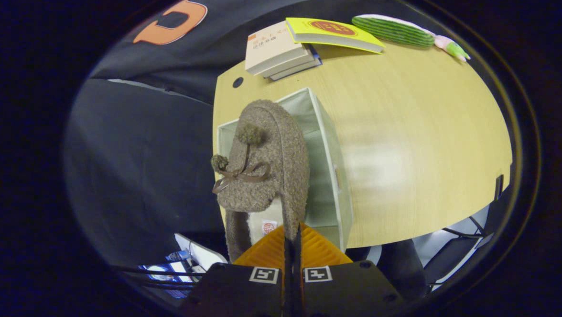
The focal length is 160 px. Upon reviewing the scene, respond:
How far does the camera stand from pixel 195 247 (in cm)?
58.5

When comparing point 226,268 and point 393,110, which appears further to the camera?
point 393,110

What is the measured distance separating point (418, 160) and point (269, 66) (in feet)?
1.49

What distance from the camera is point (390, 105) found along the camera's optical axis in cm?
28.4

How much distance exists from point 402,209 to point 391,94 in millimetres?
312

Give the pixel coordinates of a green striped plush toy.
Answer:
(394, 30)

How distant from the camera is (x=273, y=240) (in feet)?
0.35

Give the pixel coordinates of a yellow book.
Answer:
(334,33)

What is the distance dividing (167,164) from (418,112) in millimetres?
1075

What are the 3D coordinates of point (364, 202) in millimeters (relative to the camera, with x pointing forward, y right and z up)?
(296, 183, -109)

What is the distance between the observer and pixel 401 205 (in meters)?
0.25

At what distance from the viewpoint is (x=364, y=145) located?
1.020ft

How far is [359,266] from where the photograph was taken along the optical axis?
2.24 inches

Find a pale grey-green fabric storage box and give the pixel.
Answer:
(331, 179)

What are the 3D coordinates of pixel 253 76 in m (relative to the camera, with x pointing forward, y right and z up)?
(0.529, -0.114, 0.368)

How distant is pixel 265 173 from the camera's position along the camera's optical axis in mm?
132

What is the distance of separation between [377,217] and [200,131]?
3.330ft

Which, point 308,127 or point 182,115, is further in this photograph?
point 182,115

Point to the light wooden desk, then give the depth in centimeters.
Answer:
(411,141), 25.4 centimeters

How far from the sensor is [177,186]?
0.75 metres

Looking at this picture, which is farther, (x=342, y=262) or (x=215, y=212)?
(x=215, y=212)
